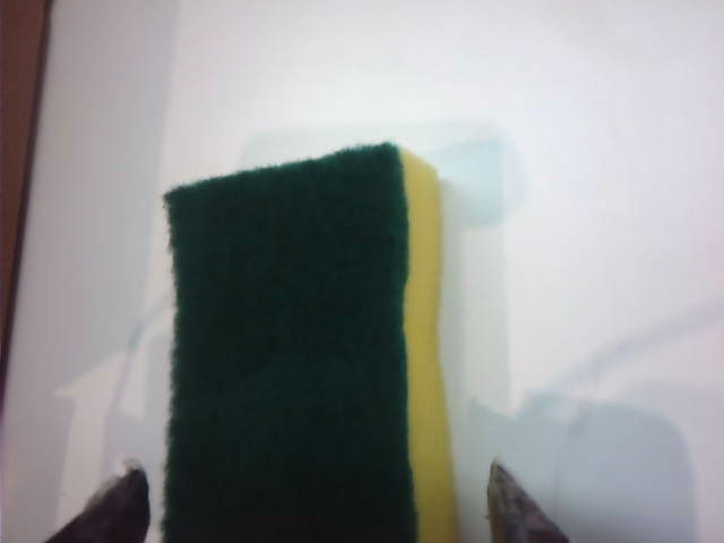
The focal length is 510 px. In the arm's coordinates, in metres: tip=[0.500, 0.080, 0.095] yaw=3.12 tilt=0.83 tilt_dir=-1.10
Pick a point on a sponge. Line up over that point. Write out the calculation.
Sponge: at (308, 424)
Going straight down, the gripper lands at: (367, 453)
Gap right in the image ≈ -0.015 m
Gap up in the image ≈ 0.005 m
Image right, in the arm's axes = (cos(yaw), sin(yaw)) = (cos(3.12), sin(3.12)) = (-1.000, 0.022)
Image up, in the arm's axes = (-sin(yaw), cos(yaw)) = (-0.022, -1.000)
Move = gap right × image right + gap up × image up = -0.015 × (-1.000, 0.022) + 0.005 × (-0.022, -1.000) = (0.015, -0.005) m
Goal = tip + move = (0.500, 0.080) + (0.015, -0.005) = (0.515, 0.075) m
Distance to move = √(0.015² + (-0.005)²) = 0.016 m
Lined up already (within 0.02 m)? 0.016 < 0.02, so yes
